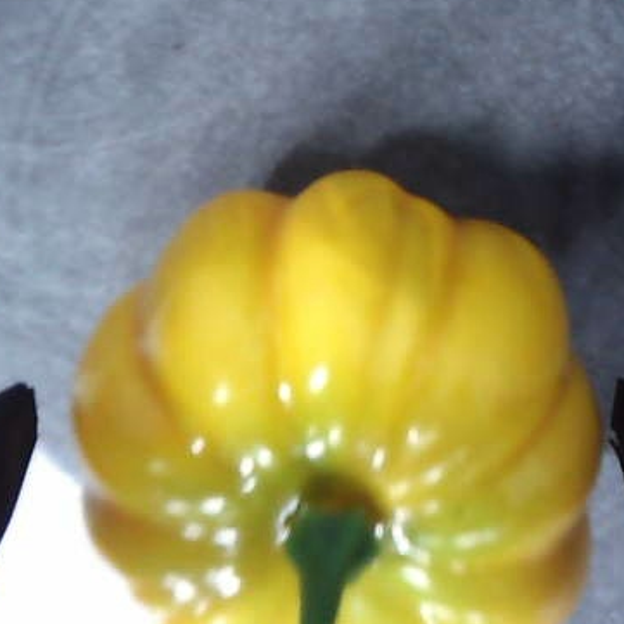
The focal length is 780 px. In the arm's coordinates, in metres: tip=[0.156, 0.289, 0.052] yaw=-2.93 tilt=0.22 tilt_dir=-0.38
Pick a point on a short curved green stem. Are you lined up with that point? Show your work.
Short curved green stem: pixel (331, 543)
Where the gripper would land: (329, 407)
Gap right in the picture: about 0.005 m
Gap up in the picture: about -0.005 m
Picture right, in the arm's axes = (cos(yaw), sin(yaw)) = (cos(-2.93), sin(-2.93)) = (-0.978, -0.210)
Picture up, in the arm's axes = (-sin(yaw), cos(yaw)) = (0.210, -0.978)
Move = gap right * picture right + gap up * picture up = 0.005 * (-0.978, -0.210) + (-0.005) * (0.210, -0.978) = (-0.006, 0.004) m
Target = tip + move = (0.156, 0.289) + (-0.006, 0.004) = (0.150, 0.293) m
Length of the move = sqrt((-0.006)^2 + 0.004^2) = 0.007 m
Lined up (within 0.02 m)? 0.007 < 0.02, so yes
